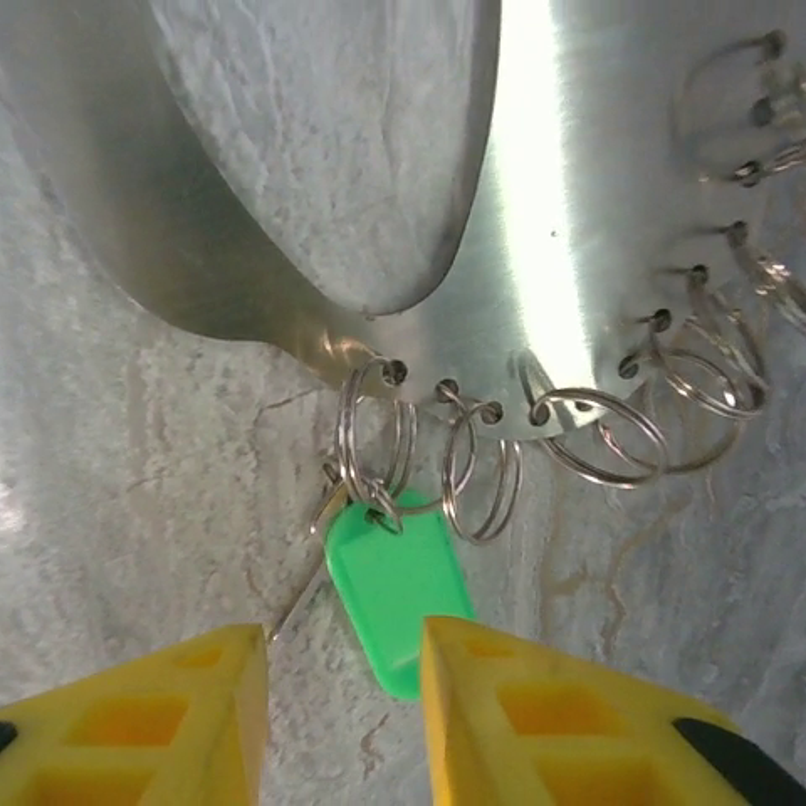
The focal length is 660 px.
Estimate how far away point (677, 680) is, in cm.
14.6
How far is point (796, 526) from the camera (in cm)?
13.9
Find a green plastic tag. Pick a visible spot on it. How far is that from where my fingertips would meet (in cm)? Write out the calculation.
Where the fingertips would meet: at (345, 651), depth ≈ 9.3 cm
Green plastic tag: at (393, 580), depth ≈ 11.7 cm
Forward = object depth - fingertip depth = 11.7 - 9.3 = 2.4 cm
Right of the fingertips ≈ 0.9 cm
Down from the fingertips ≈ -0.4 cm
Straight-line distance = sqrt(forward^2 + right^2 + down^2) = sqrt(2.4^2 + 0.9^2 + (-0.4)^2) = 2.6 cm
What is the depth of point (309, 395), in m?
0.11
